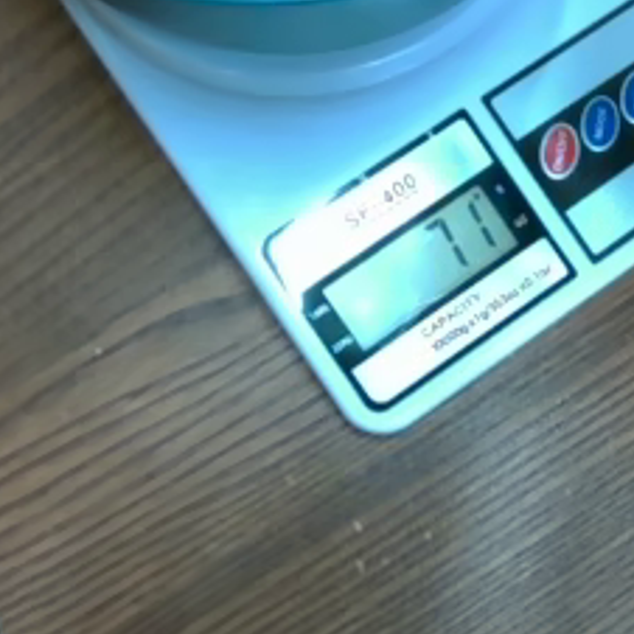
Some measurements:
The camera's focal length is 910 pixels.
What is the real-world size of the display seen at x=450, y=248 at its longest?
A: 51mm
B: 30mm
Answer: A
